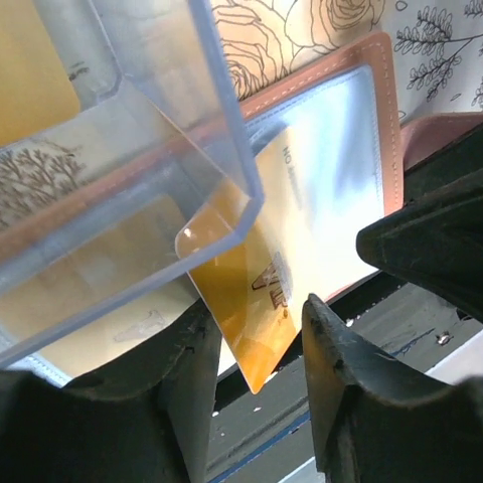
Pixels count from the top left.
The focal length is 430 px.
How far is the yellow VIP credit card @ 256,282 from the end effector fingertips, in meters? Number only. 0.010
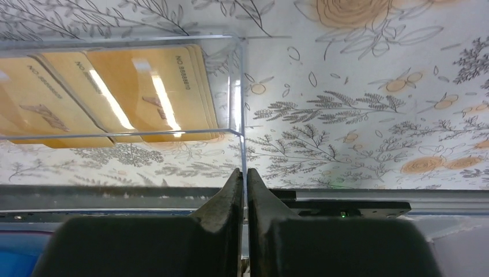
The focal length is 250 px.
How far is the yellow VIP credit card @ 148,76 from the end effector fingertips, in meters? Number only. 0.081
